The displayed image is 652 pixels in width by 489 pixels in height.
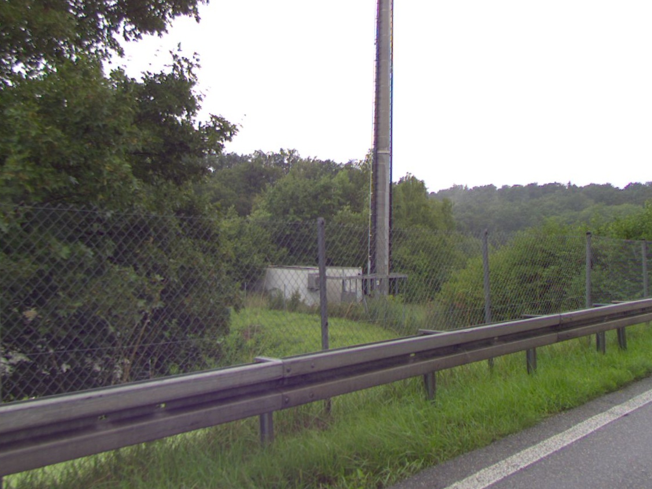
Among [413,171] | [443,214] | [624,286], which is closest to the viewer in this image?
[624,286]

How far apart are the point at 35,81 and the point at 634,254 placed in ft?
45.2

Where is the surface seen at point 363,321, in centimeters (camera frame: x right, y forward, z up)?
(218, 3482, -440)

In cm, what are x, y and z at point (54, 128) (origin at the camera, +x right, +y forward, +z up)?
(-198, 399, 81)

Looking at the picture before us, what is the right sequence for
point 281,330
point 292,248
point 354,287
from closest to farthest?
1. point 281,330
2. point 354,287
3. point 292,248

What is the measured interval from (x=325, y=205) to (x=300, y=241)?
4.17 metres

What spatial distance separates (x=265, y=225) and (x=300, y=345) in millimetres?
24914

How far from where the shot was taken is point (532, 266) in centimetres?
1730

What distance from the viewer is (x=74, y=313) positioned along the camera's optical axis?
407cm

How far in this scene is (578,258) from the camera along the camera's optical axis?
1623cm

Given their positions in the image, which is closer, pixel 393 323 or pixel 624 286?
pixel 624 286

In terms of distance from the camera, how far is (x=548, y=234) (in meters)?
17.5

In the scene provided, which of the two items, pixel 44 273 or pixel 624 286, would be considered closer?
pixel 44 273

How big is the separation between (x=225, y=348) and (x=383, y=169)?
22560 millimetres

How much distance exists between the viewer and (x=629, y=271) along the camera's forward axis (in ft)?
47.5

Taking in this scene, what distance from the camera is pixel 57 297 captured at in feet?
13.0

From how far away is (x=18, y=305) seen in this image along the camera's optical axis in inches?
169

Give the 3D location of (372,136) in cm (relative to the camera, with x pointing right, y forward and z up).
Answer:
(373, 4770, 854)

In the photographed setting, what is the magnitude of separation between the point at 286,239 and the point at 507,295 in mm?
30565

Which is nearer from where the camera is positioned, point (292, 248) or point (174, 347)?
point (174, 347)

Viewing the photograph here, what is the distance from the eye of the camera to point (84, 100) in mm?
4115

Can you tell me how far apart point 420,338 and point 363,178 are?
107 ft

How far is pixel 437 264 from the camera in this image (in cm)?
4999
